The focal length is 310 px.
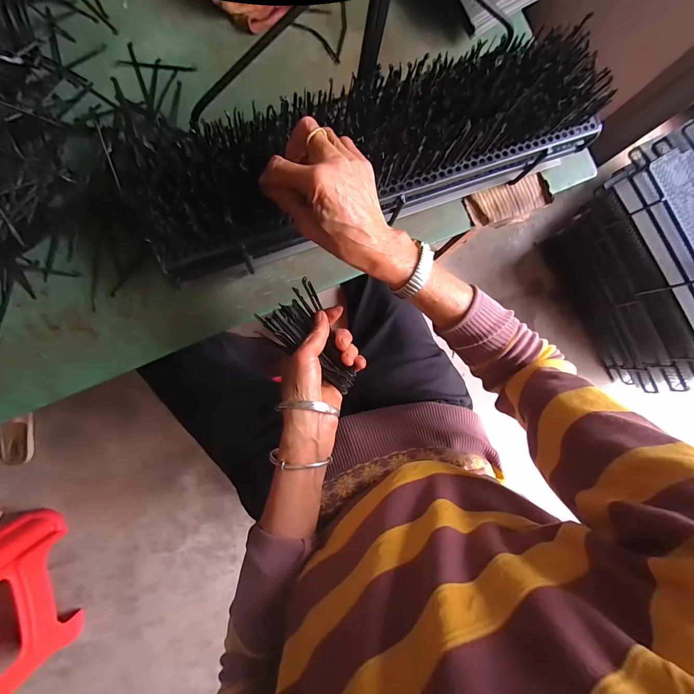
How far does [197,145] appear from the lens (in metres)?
0.323

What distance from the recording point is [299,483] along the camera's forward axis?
289mm

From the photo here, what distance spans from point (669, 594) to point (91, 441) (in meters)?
1.158

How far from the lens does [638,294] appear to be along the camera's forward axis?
92.7 centimetres

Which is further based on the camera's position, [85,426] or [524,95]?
[85,426]

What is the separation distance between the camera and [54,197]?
1.323 feet

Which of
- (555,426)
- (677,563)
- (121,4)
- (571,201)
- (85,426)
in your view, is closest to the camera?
(677,563)

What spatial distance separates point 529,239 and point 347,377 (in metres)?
1.179

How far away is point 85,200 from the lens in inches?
16.07

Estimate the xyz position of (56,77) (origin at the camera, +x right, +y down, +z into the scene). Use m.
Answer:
(-0.394, -0.366, 0.419)

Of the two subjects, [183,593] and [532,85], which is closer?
[532,85]

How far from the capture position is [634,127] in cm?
105.5

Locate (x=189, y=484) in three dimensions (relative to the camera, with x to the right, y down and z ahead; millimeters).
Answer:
(-499, 435, 975)

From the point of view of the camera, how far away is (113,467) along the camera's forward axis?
0.910 meters

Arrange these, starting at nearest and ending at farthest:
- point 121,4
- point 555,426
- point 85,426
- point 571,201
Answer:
point 555,426, point 121,4, point 85,426, point 571,201

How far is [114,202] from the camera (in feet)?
1.351

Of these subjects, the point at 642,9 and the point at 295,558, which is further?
the point at 642,9

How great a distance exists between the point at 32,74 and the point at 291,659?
2.359 ft

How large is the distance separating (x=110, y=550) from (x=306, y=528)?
1.032 meters

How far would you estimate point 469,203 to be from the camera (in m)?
0.489

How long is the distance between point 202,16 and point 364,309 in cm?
49.5

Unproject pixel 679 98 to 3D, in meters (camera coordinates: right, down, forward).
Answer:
(1.010, -0.754, 0.936)

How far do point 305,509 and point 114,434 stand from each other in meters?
0.869
